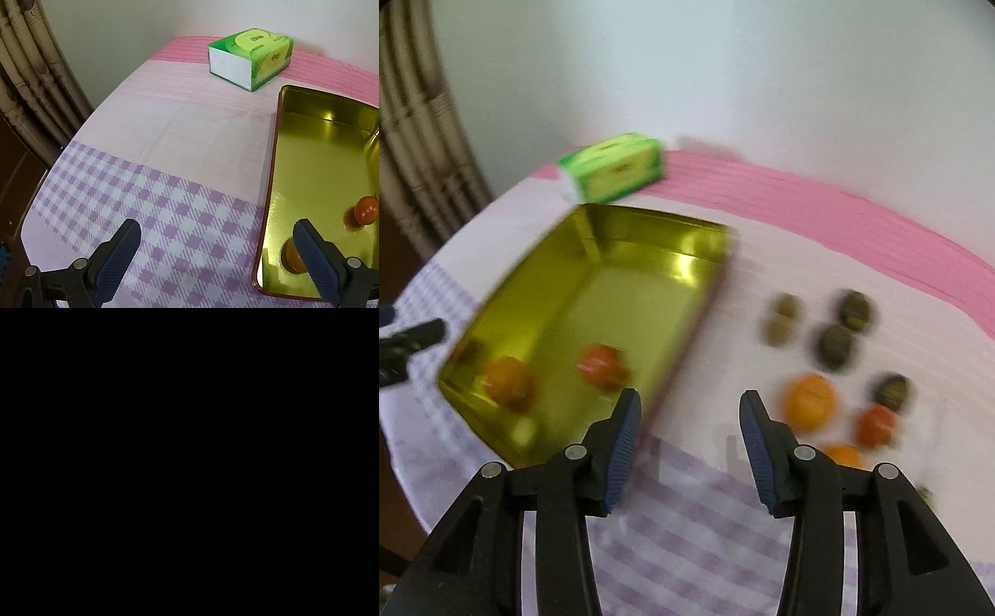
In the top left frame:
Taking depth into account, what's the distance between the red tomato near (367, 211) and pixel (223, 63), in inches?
11.5 inches.
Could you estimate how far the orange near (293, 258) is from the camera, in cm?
13.1 centimetres.
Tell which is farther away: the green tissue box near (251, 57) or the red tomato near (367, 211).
The green tissue box.
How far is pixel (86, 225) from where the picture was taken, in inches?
8.4 inches.
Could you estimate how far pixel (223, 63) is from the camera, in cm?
30.2 centimetres.
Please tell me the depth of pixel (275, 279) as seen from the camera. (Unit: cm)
14.3 centimetres.
